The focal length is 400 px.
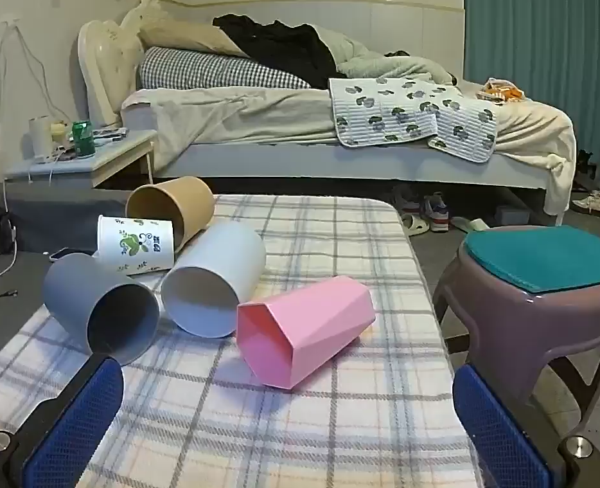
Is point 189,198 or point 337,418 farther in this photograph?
point 189,198

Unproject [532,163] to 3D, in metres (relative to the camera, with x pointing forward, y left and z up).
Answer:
(1.436, -0.975, 0.336)

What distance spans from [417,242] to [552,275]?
1.129m

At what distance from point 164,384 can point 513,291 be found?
0.438 m

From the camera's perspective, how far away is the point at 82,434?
0.077 meters

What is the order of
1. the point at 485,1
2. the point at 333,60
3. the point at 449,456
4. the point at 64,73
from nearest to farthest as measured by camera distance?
the point at 449,456 → the point at 64,73 → the point at 333,60 → the point at 485,1

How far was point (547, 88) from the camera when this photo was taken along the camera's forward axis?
267.3 cm

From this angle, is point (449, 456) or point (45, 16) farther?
point (45, 16)

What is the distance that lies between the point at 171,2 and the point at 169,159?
151.0cm

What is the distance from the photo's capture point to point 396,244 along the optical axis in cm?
48.3

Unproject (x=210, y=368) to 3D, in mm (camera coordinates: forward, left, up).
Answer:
(293, 69, -96)

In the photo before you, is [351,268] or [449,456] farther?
[351,268]

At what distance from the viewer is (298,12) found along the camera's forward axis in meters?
2.589

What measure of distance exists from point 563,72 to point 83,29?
3449 mm

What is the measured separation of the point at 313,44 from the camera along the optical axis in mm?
1655

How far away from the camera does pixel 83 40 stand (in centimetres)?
128.6

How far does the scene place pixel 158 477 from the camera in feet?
0.657

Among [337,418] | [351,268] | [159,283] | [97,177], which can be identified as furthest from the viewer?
[97,177]

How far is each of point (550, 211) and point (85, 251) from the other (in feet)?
5.827

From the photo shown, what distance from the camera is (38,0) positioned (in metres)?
1.031

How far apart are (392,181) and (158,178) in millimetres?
1039

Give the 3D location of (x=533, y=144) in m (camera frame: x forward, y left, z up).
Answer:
(1.410, -0.975, 0.410)

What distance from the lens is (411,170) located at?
151.6 centimetres
